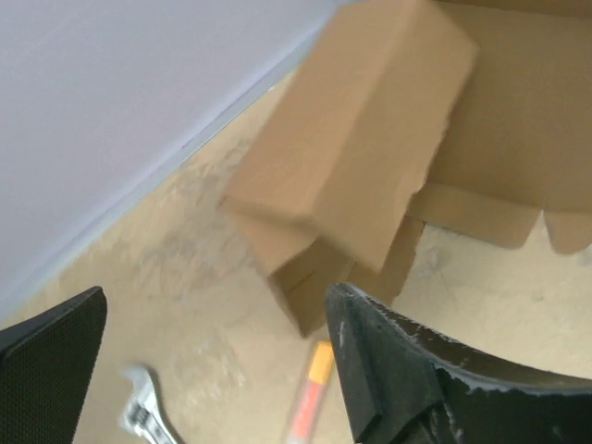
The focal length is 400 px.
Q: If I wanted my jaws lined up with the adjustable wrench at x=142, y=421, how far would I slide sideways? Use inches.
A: My estimate is 4.1 in left.
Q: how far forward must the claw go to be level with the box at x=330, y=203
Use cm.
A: Estimated 7.3 cm.
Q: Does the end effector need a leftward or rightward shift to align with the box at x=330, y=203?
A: Right, no doubt.
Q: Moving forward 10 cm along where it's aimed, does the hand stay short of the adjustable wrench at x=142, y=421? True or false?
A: false
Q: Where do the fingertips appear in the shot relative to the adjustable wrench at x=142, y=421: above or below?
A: The fingertips appear above the adjustable wrench at x=142, y=421 in the shot.
